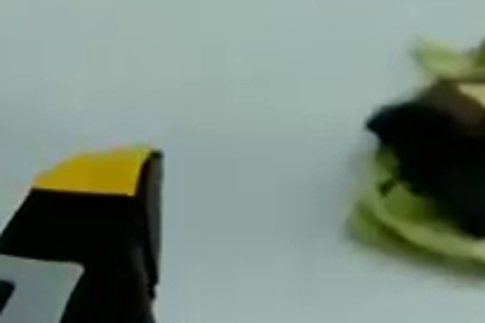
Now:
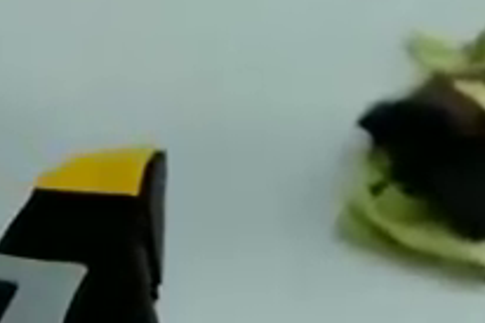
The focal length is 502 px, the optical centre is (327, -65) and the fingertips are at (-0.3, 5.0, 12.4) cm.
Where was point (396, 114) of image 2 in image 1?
[402, 116]
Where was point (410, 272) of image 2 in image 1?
[417, 270]
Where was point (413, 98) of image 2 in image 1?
[418, 101]
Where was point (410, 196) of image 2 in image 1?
[418, 196]
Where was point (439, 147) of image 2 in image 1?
[444, 148]
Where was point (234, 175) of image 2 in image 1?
[241, 178]
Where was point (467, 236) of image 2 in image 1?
[470, 234]
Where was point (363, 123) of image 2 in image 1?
[370, 126]
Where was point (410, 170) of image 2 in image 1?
[417, 171]
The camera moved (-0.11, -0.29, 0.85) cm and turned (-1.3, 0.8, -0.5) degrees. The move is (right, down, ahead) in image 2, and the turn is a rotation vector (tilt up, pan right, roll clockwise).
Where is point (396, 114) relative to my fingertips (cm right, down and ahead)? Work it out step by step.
Match in image 1: (402, 116)
Lens distortion: too large to triangulate
Estimated depth ~ 31.9 cm
Right of the camera ~ 4.6 cm
Down from the camera ~ 12.0 cm
Offset = (right, down, depth) - fingertips = (4.6, 12.0, 31.9) - (-0.3, 5.0, 12.4) = (4.9, 7.0, 19.5) cm
Between the fingers? no
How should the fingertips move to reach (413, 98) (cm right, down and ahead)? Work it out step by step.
Match in image 1: (418, 101)
Lens distortion: too large to triangulate
Estimated depth ~ 31.3 cm
Right of the camera ~ 5.6 cm
Down from the camera ~ 10.7 cm
Offset = (right, down, depth) - fingertips = (5.6, 10.7, 31.3) - (-0.3, 5.0, 12.4) = (5.9, 5.7, 18.9) cm
Between the fingers? no
